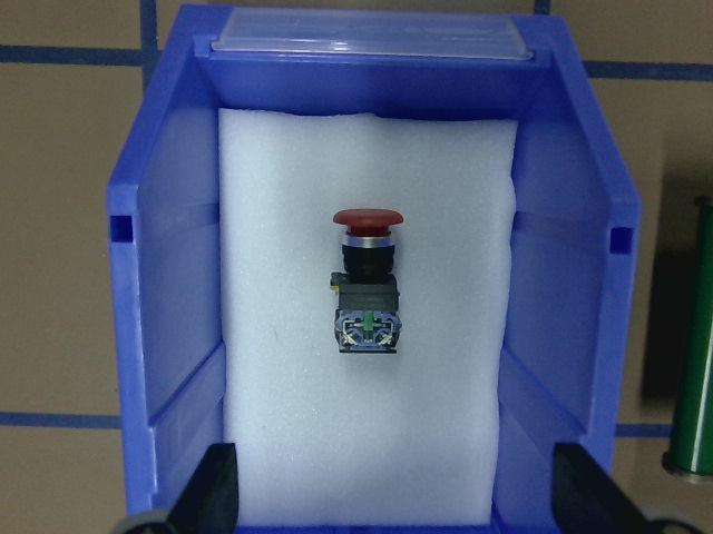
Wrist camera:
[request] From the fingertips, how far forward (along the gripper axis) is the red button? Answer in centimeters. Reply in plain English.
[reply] 11.4 centimeters ahead.
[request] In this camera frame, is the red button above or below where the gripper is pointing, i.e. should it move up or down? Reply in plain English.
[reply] Shift up.
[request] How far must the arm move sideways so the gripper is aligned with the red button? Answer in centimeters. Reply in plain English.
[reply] Estimate: 0.9 centimeters left.
